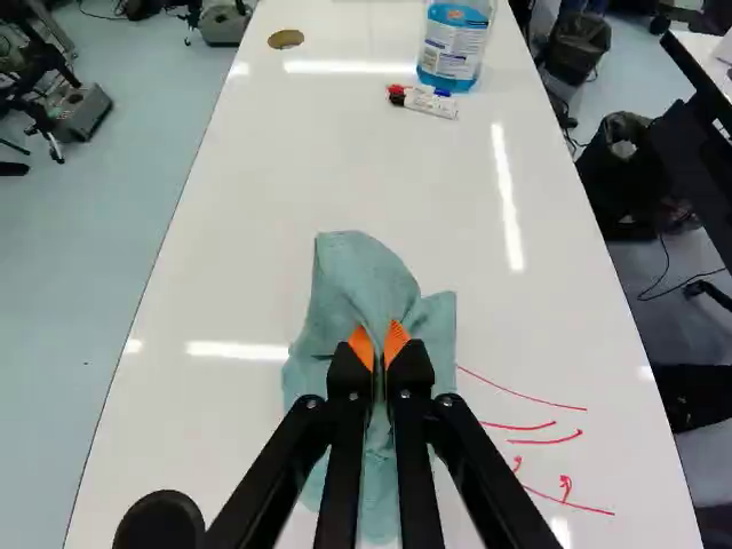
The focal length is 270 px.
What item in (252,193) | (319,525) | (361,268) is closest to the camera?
(319,525)

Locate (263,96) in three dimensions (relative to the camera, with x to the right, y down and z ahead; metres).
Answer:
(-0.208, -0.346, 0.492)

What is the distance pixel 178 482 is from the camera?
0.836 ft

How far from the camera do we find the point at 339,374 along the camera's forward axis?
13.4cm

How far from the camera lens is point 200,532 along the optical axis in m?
0.237

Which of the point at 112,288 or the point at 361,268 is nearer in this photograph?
the point at 361,268

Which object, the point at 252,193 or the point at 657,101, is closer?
the point at 252,193

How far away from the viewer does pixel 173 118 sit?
65.09 inches

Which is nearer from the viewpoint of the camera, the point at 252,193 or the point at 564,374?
the point at 564,374

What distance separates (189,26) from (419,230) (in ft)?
10.199

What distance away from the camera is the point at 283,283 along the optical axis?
0.341m

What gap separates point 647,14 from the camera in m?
2.149

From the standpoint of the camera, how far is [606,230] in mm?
1285

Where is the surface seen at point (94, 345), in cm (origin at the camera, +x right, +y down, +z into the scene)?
(-116.5, 24.7, 108.8)

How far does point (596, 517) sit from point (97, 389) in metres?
1.510

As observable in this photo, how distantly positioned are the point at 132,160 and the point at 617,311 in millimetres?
2193

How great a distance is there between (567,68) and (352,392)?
2020 millimetres

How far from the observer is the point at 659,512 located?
24.2 centimetres

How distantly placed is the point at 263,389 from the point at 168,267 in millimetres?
211

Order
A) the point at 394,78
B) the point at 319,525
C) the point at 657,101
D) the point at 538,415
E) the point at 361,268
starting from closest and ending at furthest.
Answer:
the point at 319,525, the point at 361,268, the point at 538,415, the point at 394,78, the point at 657,101

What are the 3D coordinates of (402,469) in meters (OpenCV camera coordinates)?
(0.009, 0.064, 0.095)

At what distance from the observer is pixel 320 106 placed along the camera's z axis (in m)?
0.479

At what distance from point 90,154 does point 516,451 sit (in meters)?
2.421
